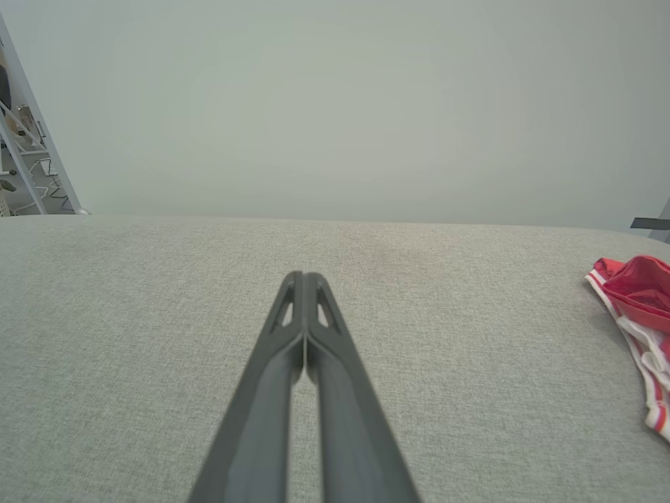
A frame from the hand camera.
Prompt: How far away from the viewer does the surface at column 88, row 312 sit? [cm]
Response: 29

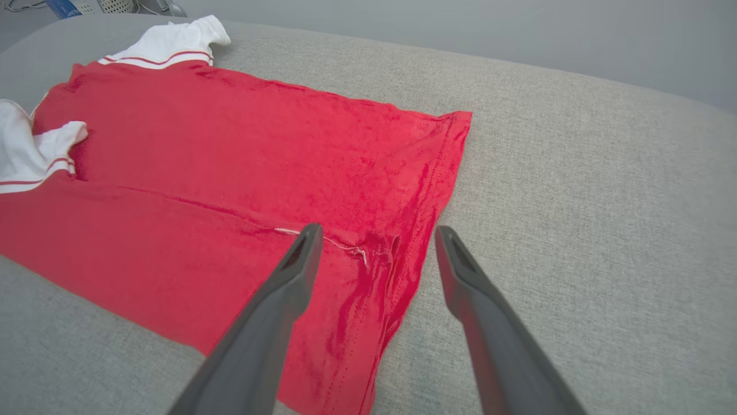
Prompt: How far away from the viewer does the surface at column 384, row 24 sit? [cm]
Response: 51

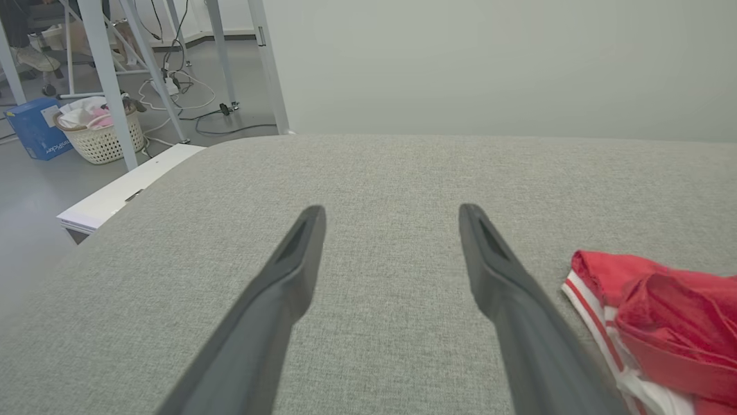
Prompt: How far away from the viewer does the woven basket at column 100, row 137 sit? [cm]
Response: 119

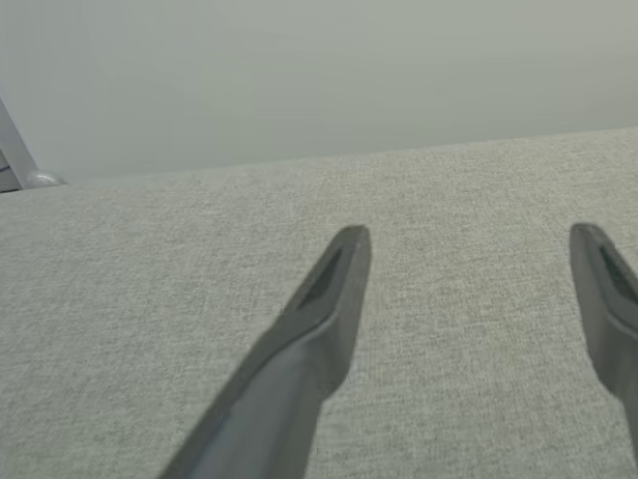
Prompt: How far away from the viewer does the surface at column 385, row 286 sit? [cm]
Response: 20

